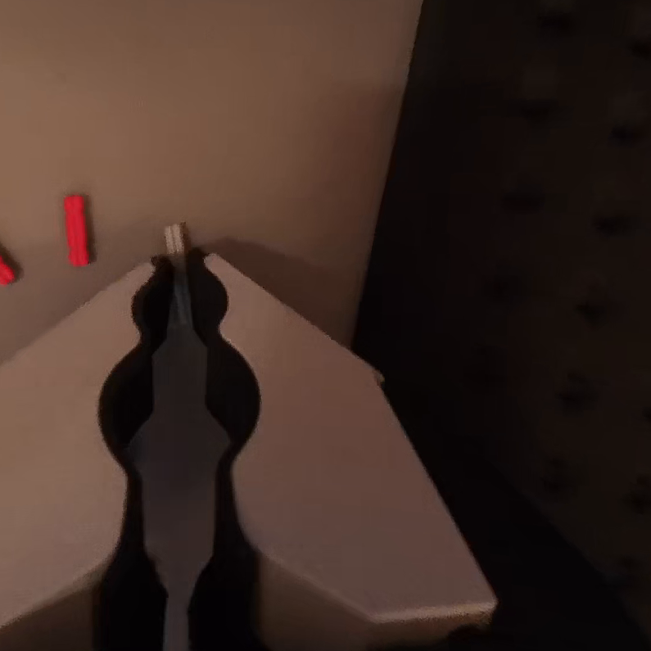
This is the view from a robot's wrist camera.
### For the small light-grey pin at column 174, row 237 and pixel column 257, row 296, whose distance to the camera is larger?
the small light-grey pin at column 174, row 237

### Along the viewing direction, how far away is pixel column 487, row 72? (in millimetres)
about 166 mm

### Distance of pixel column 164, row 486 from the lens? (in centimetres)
about 15.4 cm

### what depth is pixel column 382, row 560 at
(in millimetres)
about 73 mm

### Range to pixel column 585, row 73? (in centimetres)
about 17.2 cm

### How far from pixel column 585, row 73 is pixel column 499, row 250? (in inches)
about 1.8 in

